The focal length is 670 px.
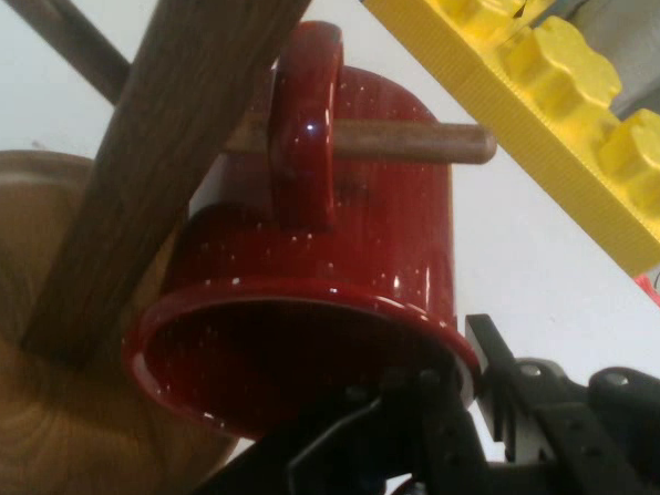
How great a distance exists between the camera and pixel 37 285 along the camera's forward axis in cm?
23.9

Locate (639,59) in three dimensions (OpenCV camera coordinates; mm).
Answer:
(368, -224, 800)

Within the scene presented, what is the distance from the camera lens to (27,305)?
0.234 metres

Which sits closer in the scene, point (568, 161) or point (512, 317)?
point (512, 317)

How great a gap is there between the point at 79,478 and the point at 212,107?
0.139 meters

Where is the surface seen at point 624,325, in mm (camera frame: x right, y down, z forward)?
(189, 50, 434)

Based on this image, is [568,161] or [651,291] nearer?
[568,161]

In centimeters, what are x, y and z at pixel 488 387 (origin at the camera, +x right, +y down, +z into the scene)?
(3.7, 3.2, 15.6)

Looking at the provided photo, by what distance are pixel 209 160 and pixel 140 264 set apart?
0.146ft

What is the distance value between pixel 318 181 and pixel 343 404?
1.81 inches

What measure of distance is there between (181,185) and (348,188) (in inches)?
1.52

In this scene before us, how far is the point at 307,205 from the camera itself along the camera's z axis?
0.142 metres

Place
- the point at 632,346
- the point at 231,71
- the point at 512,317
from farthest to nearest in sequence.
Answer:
1. the point at 632,346
2. the point at 512,317
3. the point at 231,71

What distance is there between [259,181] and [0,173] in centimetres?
13.9

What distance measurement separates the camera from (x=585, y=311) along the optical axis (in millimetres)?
420

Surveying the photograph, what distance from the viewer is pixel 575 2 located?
0.903 m

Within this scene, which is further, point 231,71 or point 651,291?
point 651,291

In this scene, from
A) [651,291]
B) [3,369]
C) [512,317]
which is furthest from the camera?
[651,291]

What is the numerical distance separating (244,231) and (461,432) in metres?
0.064

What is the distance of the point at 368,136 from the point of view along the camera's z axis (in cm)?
14.8

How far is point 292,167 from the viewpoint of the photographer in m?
0.136

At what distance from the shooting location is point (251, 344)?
21.6 cm

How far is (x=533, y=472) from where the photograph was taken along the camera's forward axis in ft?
0.361
